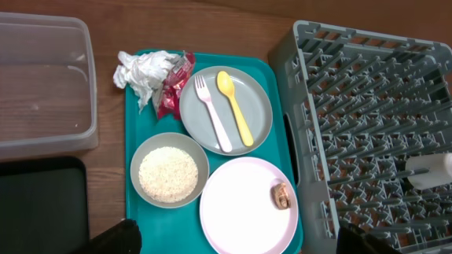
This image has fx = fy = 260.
Toward the plate near (x=248, y=228), does the white plastic fork near (x=201, y=87) need to move up or down in the image?
[a] up [b] down
-> [b] down
Is the gripper currently left of the plate near (x=248, y=228)?
[a] Yes [b] No
-> [a] Yes
if the white plastic fork near (x=201, y=87) stays where it is, does the gripper have to go left to line up with it?
[a] Yes [b] No
-> [a] Yes
Would advancing the gripper 100 millimetres along its pointing direction leave the fingertips short of the point level with the plate near (x=248, y=228)?
[a] Yes [b] No
-> [a] Yes
